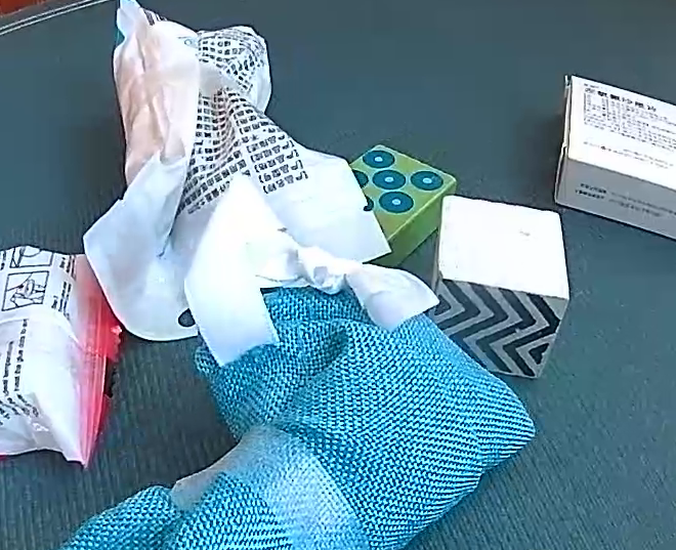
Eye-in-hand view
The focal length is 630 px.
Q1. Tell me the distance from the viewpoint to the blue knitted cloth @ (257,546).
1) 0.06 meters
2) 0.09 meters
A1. 2

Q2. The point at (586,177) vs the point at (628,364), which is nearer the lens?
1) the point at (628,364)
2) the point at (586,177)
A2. 1

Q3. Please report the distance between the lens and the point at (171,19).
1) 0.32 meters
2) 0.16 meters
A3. 1

